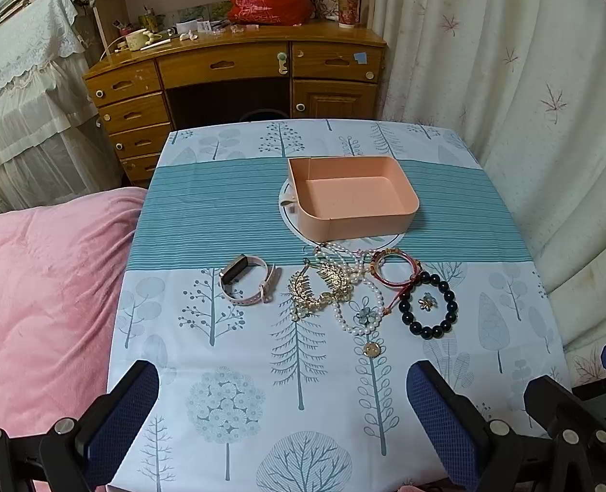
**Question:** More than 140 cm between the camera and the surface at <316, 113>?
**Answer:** no

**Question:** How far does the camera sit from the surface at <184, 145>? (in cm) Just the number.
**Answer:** 54.7

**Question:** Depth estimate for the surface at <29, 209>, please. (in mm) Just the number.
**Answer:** 633

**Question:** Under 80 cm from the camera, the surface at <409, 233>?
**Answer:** yes

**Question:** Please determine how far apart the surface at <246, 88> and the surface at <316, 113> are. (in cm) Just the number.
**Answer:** 35.5

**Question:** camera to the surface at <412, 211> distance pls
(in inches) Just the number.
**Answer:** 15.4

